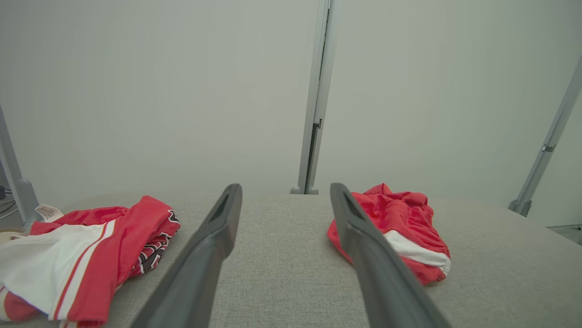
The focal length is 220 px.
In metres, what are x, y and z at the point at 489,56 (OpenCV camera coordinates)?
(0.711, -0.421, 0.759)

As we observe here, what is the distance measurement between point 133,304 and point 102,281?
0.154 feet

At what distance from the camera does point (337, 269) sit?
29.8 cm

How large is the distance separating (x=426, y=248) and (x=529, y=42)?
3.344ft

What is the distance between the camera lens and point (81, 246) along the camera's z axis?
226mm

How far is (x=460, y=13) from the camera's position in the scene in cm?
69.9

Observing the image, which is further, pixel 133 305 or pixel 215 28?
pixel 215 28

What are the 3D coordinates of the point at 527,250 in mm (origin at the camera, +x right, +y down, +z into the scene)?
(429, 137, 380)

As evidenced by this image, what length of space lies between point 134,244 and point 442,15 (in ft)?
3.29

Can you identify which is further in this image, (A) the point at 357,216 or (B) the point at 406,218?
(B) the point at 406,218

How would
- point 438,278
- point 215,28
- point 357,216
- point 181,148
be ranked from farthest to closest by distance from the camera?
point 181,148
point 215,28
point 438,278
point 357,216

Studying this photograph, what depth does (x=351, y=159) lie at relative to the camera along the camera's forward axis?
858 mm

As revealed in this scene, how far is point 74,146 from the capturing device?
27.66 inches

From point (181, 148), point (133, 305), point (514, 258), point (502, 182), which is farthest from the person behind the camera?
point (502, 182)

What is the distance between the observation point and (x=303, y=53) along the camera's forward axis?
70.3 centimetres

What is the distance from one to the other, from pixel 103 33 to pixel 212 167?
49.6 cm

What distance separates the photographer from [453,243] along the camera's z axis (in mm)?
375

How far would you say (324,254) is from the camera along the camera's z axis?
321 millimetres

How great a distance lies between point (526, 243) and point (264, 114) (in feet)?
2.39

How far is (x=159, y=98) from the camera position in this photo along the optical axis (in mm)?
691

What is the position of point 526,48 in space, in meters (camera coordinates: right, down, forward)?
(0.863, -0.461, 0.758)

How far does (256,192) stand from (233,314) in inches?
25.24

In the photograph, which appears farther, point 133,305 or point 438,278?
point 438,278
